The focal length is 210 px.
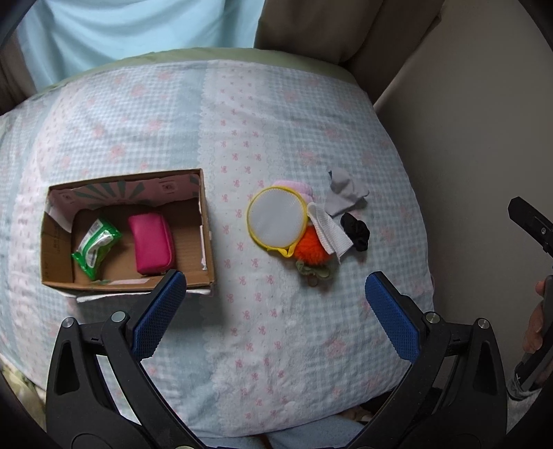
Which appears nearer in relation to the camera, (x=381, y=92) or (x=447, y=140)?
(x=447, y=140)

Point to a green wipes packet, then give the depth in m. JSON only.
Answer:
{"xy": [96, 246], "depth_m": 0.266}

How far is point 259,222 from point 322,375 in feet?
1.05

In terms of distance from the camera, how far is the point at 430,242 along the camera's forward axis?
1.961ft

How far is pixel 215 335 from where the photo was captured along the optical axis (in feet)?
1.00

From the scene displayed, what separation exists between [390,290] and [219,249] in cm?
32.0

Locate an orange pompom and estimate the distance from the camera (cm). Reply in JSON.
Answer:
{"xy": [309, 254], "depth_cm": 33.8}

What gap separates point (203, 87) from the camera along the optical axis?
47.0cm

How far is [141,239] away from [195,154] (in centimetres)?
20.8

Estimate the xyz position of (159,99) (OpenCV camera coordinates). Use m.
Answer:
(-0.302, -0.288, 0.432)

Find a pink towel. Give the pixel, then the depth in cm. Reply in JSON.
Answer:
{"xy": [294, 187], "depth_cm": 38.9}

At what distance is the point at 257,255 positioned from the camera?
37.4cm

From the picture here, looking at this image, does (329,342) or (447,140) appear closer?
(329,342)

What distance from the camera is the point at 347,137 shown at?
0.52 metres

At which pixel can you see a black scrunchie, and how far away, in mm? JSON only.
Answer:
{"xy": [356, 230], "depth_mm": 398}

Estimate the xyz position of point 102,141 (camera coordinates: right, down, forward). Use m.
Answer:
(-0.419, -0.168, 0.364)

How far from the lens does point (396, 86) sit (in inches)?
25.89

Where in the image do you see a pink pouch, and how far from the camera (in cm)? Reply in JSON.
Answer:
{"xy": [151, 244], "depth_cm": 29.2}

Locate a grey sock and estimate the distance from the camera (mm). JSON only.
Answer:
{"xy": [344, 193], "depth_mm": 443}

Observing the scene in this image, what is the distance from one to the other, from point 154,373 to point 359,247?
0.46 metres

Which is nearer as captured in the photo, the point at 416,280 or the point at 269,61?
the point at 416,280

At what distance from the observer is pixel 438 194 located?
560 mm

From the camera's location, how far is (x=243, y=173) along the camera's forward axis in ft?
1.38
